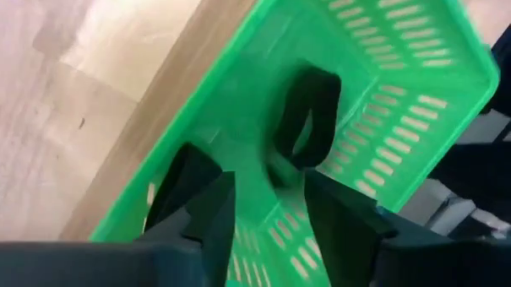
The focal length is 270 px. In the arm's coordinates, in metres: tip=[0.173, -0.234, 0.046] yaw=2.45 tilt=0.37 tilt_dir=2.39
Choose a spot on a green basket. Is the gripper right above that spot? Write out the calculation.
Green basket: pixel (386, 33)
Going straight down, the gripper lands at: (228, 141)
Error right in the picture ~ 0.081 m
Error up in the picture ~ 0.058 m
Picture right, in the arm's axes = (cos(yaw), sin(yaw)) = (cos(2.45), sin(2.45)) = (-0.770, 0.638)
Picture up, in the arm's axes = (-sin(yaw), cos(yaw)) = (-0.638, -0.770)
Move = error right * picture right + error up * picture up = 0.081 * (-0.770, 0.638) + 0.058 * (-0.638, -0.770) = (-0.099, 0.007) m
New position = tip + move = (0.173, -0.234) + (-0.099, 0.007) = (0.074, -0.227) m
Length of the move = sqrt((-0.099)**2 + 0.007**2) = 0.099 m
Lined up (within 0.02 m)? 0.099 >= 0.02, so no
